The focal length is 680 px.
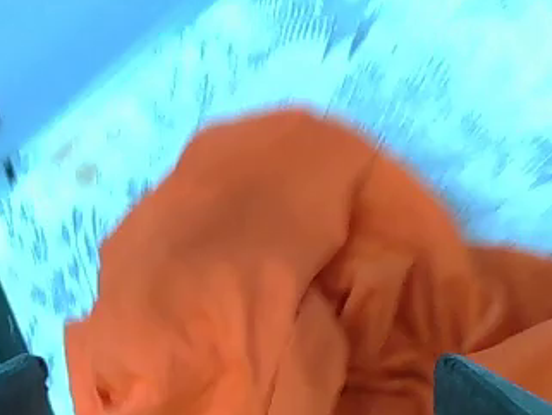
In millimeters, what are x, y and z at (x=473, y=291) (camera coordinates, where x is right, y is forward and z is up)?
(88, 303, -38)

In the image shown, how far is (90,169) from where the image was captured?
525 millimetres

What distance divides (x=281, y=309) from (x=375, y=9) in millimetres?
271

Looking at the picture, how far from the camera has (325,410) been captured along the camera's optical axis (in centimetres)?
26.3

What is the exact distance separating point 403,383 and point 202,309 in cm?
9.8

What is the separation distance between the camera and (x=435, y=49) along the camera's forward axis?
0.45m

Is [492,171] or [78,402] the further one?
[492,171]

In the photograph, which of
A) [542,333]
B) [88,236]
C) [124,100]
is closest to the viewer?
[542,333]

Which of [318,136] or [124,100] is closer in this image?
[318,136]

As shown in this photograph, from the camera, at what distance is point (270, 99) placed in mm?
481

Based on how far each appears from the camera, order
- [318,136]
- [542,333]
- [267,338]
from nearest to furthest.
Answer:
[542,333]
[267,338]
[318,136]

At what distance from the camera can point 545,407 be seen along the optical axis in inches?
4.23

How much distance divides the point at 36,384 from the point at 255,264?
162mm

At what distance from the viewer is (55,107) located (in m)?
0.61

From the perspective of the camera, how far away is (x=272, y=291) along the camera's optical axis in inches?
11.17

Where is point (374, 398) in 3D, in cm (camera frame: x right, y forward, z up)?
(4.4, 29.7, -8.6)

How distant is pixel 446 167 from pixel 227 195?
15.0 cm

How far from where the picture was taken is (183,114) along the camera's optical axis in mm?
508

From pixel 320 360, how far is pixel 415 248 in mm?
85

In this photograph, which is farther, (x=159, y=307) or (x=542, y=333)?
(x=159, y=307)

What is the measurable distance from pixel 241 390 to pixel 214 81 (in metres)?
0.28

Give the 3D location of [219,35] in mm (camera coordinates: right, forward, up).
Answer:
(-43, 523, 128)

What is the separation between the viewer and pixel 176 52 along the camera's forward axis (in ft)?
1.75
